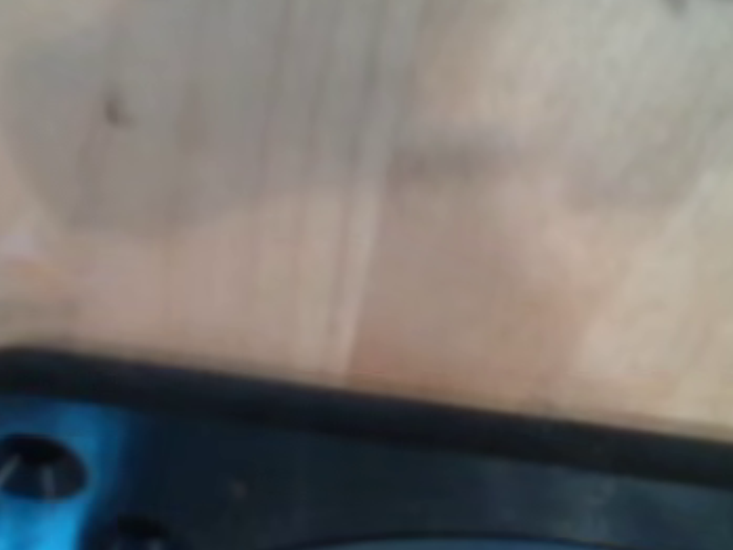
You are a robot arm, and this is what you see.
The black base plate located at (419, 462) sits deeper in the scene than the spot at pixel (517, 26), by 3.0 cm.
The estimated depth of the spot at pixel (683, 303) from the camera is 11.8 cm.
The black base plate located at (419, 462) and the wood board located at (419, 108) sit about 4.0 cm from each other.
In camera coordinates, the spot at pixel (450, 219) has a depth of 11.1 cm.
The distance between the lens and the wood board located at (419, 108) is 10.4 cm.
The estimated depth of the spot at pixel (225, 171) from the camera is 10.8 cm.
